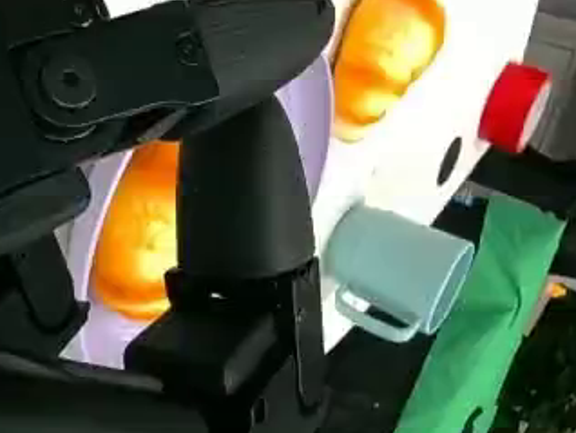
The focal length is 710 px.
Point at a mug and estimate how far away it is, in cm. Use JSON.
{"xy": [392, 272], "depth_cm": 53.8}
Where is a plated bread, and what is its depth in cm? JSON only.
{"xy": [140, 238], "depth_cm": 31.0}
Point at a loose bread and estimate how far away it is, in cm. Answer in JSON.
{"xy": [392, 28], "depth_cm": 41.1}
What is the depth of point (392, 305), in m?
0.542
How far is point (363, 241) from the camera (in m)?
0.549
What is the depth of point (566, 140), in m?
1.968
